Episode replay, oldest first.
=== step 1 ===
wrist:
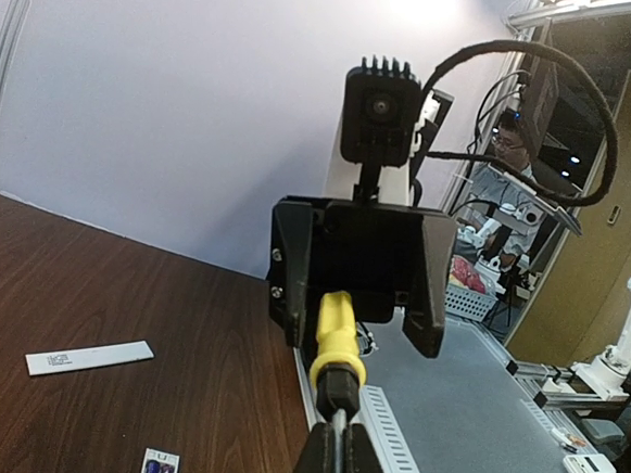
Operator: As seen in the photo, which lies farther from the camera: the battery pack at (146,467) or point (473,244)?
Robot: Point (473,244) is the farther one.
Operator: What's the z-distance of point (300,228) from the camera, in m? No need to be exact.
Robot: That's 0.17 meters.
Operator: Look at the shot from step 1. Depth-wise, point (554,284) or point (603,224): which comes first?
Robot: Point (603,224) sits closer.
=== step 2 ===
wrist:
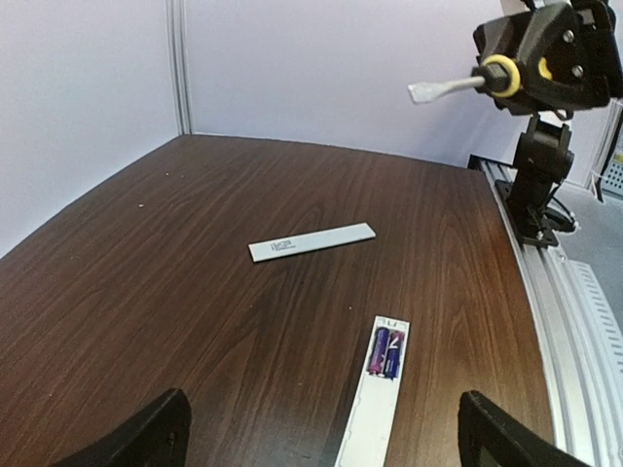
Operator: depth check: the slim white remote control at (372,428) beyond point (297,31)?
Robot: No.
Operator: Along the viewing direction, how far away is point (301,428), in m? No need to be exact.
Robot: It's 0.21 meters away.
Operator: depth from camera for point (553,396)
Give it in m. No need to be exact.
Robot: Somewhere near 0.22 meters.
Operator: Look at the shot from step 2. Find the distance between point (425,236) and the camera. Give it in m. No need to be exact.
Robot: The depth is 0.41 meters.
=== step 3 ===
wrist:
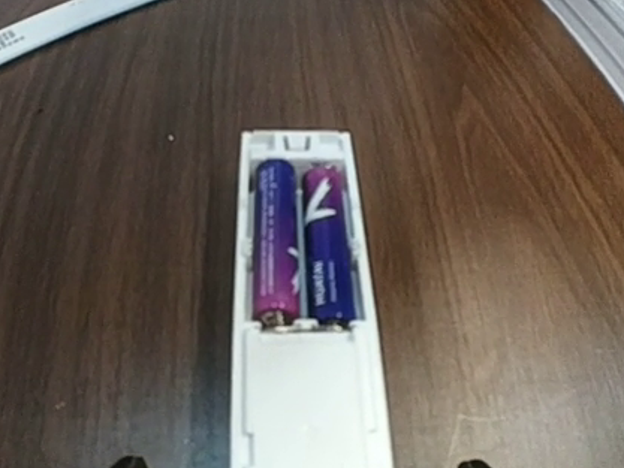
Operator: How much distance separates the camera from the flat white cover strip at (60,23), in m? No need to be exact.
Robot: About 0.20 meters from the camera.
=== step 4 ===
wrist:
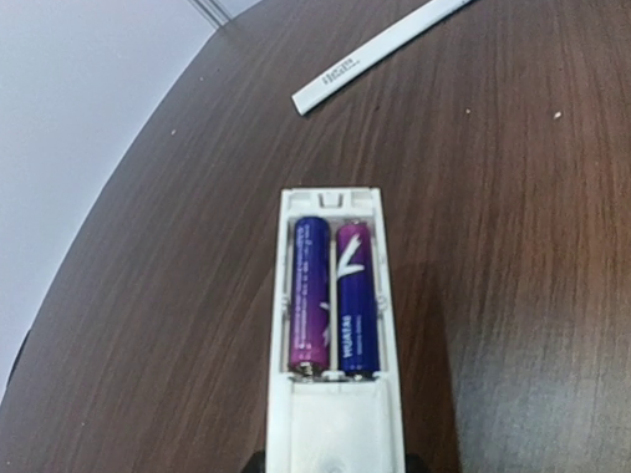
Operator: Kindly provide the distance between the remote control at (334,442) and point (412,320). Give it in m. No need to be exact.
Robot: About 0.06 meters.
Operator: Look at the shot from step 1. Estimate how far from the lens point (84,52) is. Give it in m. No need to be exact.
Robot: Around 0.56 meters.
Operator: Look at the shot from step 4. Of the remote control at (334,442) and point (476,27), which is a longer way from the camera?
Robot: Point (476,27) sits farther back.
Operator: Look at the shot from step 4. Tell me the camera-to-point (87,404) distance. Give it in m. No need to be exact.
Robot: Approximately 0.24 meters.
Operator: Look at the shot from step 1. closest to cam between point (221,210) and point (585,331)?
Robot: Pretty sure it's point (221,210).
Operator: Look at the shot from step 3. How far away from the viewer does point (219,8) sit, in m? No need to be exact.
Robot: The camera is 0.22 meters from point (219,8).
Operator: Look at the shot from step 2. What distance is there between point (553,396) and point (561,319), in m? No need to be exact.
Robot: Estimated: 0.10 meters.
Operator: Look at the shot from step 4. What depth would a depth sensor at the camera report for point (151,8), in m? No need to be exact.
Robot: I'd say 0.63 meters.
